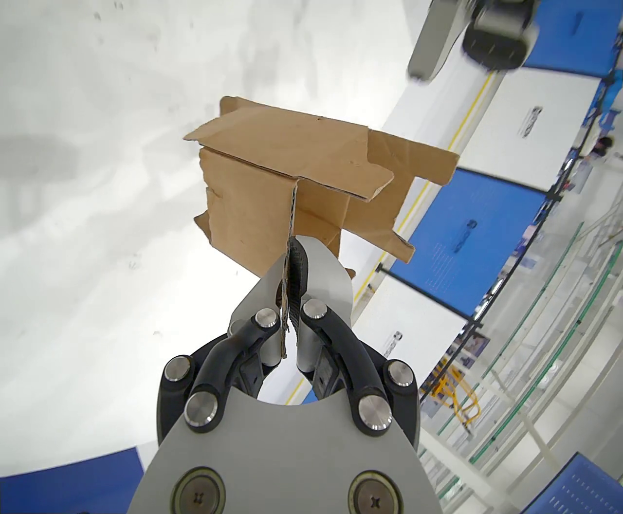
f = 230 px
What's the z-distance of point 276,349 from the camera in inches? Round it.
3 inches
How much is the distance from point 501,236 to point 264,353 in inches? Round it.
114 inches
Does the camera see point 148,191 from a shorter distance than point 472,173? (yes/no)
Yes
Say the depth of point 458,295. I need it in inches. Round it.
90 inches
